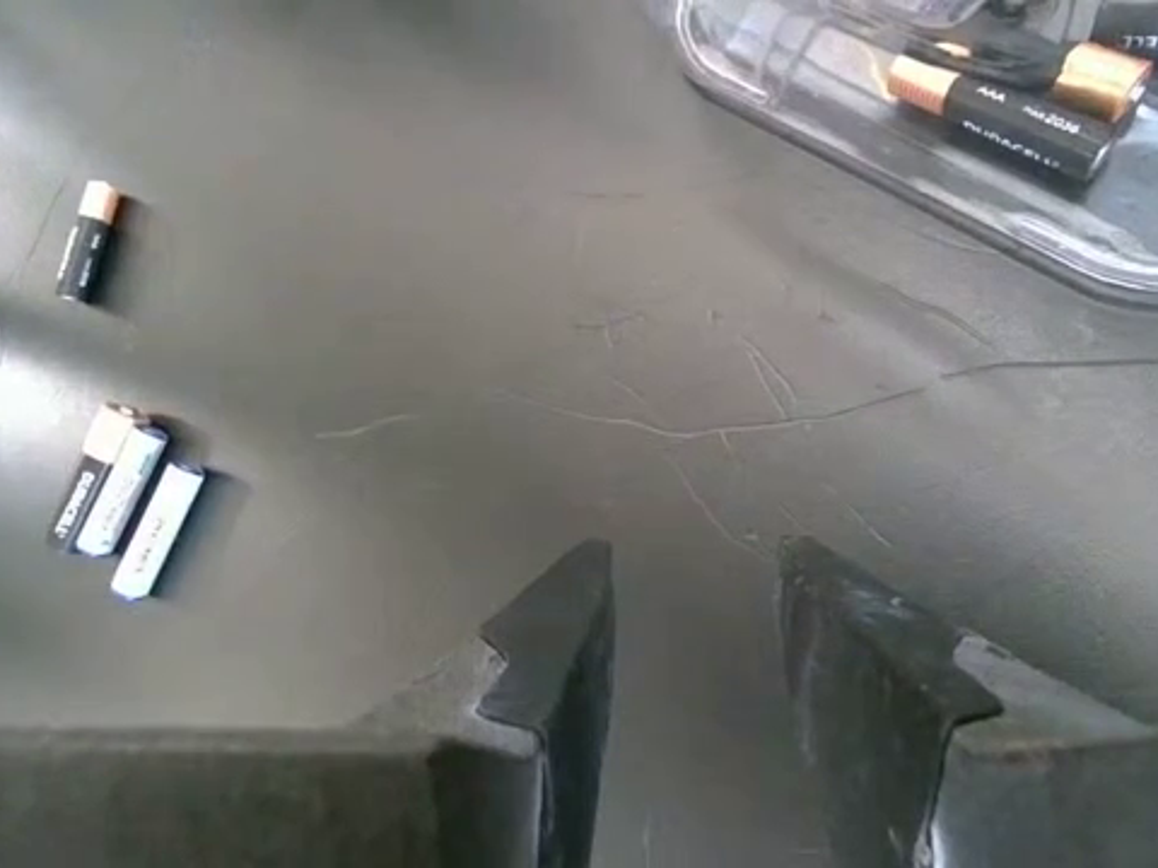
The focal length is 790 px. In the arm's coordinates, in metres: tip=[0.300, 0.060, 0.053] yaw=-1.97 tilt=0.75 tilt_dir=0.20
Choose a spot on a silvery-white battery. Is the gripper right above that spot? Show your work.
Silvery-white battery: at (179, 483)
Spot straight below the gripper: (790, 589)
Gap right in the image ≈ -0.175 m
Gap up in the image ≈ 0.034 m
Image right, in the arm's axes = (cos(yaw), sin(yaw)) = (cos(-1.97), sin(-1.97)) = (-0.389, -0.921)
Image up, in the arm's axes = (-sin(yaw), cos(yaw)) = (0.921, -0.389)
Move = gap right × image right + gap up × image up = -0.175 × (-0.389, -0.921) + 0.034 × (0.921, -0.389) = (0.099, 0.148) m
Goal = tip + move = (0.300, 0.060) + (0.099, 0.148) = (0.399, 0.208) m
Distance to move = √(0.099² + 0.148²) = 0.178 m
Lined up (within 0.02 m)? 0.178 ≥ 0.02, so no
